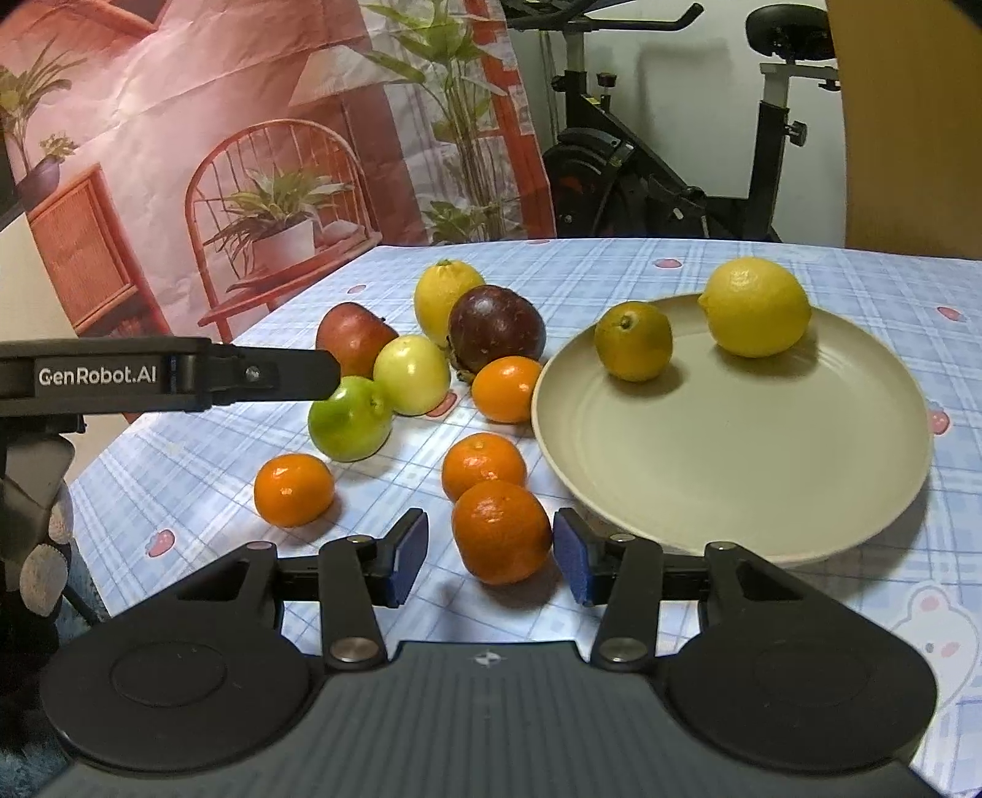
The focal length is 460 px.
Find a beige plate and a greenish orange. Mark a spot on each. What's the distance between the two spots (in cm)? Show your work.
Beige plate: at (768, 466), depth ≈ 16.7 cm
Greenish orange: at (634, 341), depth ≈ 21.9 cm
Difference in the image plane ≈ 7.3 cm
Depth difference = 21.9 − 16.7 = 5.2 cm
Total distance = √(difference in the image plane² + depth difference²) = √(7.3² + 5.2²) = 9.0 cm
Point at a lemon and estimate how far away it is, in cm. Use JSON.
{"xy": [757, 306], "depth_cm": 19.8}
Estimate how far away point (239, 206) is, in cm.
76.9
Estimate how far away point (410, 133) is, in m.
0.903
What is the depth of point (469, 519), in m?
0.128
